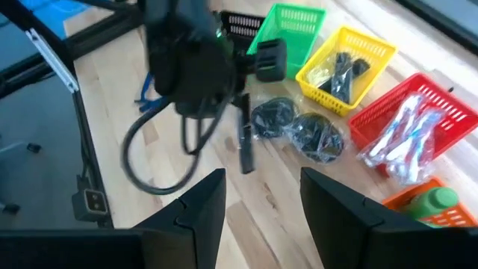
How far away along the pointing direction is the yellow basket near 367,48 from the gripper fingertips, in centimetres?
In the gripper's forward direction, the gap from the tips to the yellow basket near 367,48 measures 38.2 cm.
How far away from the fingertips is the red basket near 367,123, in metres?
Straight-line range from the fingertips to the red basket near 367,123: 0.374 m.
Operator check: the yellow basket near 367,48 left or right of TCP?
To center on the yellow basket near 367,48, the arm must translate right.
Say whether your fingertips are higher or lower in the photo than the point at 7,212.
The fingertips are higher in the photo.
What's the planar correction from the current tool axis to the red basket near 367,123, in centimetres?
In the end effector's frame, pointing the fingers straight at the red basket near 367,123 calls for a shift of 20.5 cm to the right and 7.3 cm down.
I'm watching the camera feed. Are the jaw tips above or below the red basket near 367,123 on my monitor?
In the picture, the jaw tips are below the red basket near 367,123.
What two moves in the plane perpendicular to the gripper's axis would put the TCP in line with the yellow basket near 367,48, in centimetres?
To center the yellow basket near 367,48 on the tool axis, the gripper moves 22.1 cm to the right and 5.0 cm up.
